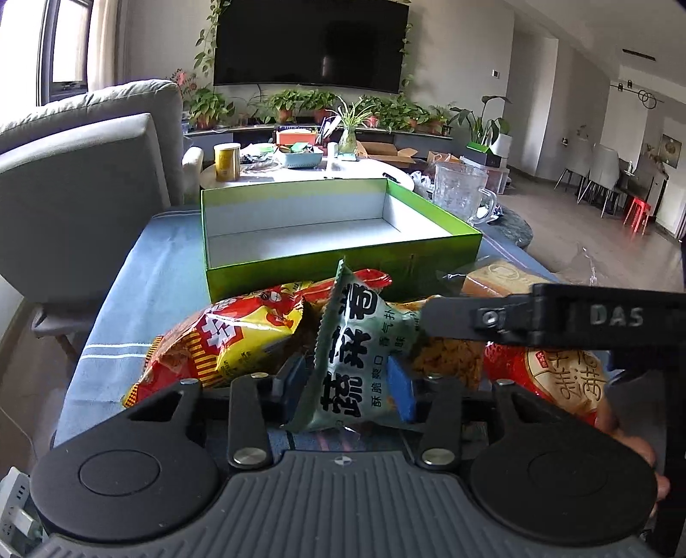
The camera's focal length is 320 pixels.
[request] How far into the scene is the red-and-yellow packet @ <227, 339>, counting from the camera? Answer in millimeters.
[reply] about 173 mm
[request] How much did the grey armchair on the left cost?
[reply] I can't tell from the photo.
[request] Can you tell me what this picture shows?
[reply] A black gripper is holding a snack packet over a table with other packets and an open box, in a living room with plants and a large screen on the wall.
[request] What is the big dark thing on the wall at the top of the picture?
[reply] A flat-screen TV.
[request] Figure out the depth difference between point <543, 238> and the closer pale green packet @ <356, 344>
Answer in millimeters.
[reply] about 1946 mm
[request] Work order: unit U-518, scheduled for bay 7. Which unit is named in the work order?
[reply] The work order names unit U-518.
